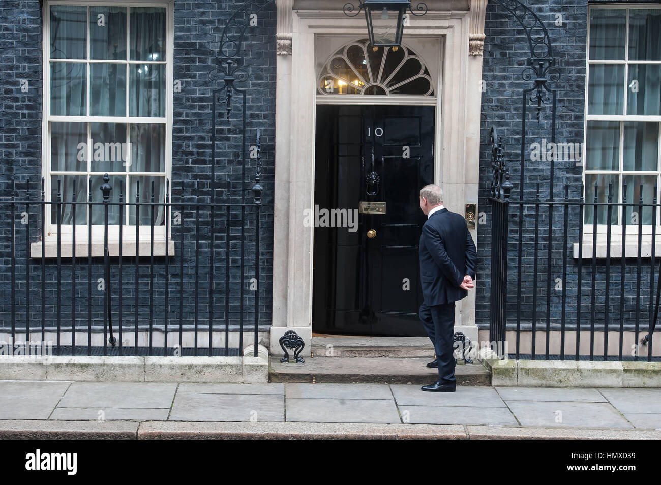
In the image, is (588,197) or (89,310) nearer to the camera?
(89,310)

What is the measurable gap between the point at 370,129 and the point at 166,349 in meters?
3.03

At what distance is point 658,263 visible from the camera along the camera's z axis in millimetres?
8195

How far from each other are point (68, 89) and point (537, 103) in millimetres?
4754

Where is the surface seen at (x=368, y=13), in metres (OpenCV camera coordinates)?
(0.33, -1.99, 6.92)

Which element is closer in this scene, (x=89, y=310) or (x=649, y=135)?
(x=89, y=310)

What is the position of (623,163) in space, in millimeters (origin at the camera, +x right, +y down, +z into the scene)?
(3084, -826, 8375)

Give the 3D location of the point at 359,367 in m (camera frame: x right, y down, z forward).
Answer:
(0.27, 1.16, 7.38)

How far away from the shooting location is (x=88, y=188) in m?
8.16

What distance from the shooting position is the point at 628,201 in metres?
8.37

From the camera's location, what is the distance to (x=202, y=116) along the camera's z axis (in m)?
7.96

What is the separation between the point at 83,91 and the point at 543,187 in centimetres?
480

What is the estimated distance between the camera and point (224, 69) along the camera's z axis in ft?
26.1

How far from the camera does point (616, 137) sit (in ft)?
27.5

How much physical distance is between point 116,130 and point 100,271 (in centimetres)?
146

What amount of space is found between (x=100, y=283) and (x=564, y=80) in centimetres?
511

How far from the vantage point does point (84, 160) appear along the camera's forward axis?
816 cm

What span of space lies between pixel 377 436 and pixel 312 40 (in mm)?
3985

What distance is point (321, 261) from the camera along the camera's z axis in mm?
8336

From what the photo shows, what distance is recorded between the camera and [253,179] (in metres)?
8.02
